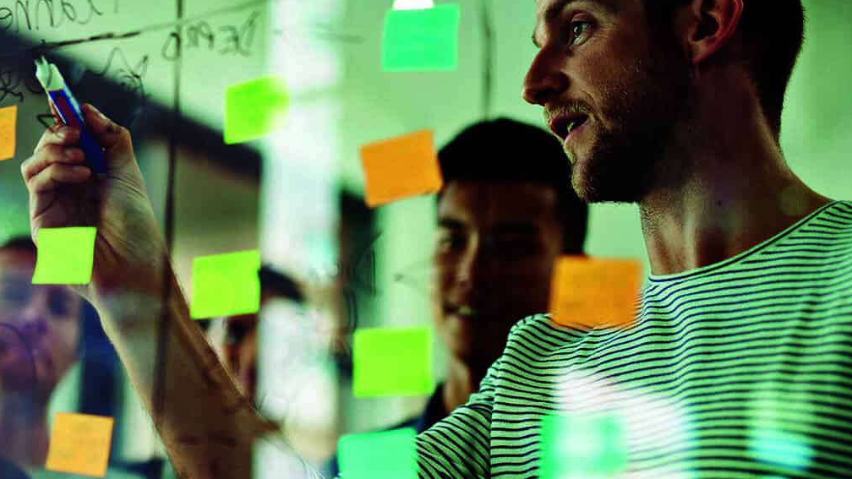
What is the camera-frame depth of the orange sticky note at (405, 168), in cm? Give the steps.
Opposite edges: (364, 177), (437, 160)
True size across the view ~ 7.2 cm
Size in pixels = sqrt((437 - 364)**2 + (177 - 160)**2) = 75 px
Focal length ~ 1070 px
Depth = focal length * true size / size in pixels = 1070 * 7.2 / 75 = 102.7 cm
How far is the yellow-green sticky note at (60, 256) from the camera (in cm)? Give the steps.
Opposite edges: (36, 256), (93, 256)
True size across the view ~ 6.2 cm
Size in pixels = 93 - 36 = 57 px
Depth = focal length * true size / size in pixels = 1070 * 6.2 / 57 = 116.4 cm
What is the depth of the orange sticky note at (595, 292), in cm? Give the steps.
Opposite edges: (550, 291), (640, 291)
True size across the view ~ 7.9 cm
Size in pixels = 640 - 550 = 90 px
Depth = focal length * true size / size in pixels = 1070 * 7.9 / 90 = 93.9 cm
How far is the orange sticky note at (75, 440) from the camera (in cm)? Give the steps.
Opposite edges: (48, 439), (111, 448)
True size across the view ~ 6.8 cm
Size in pixels = sqrt((111 - 48)**2 + (448 - 439)**2) = 64 px
Depth = focal length * true size / size in pixels = 1070 * 6.8 / 64 = 113.7 cm
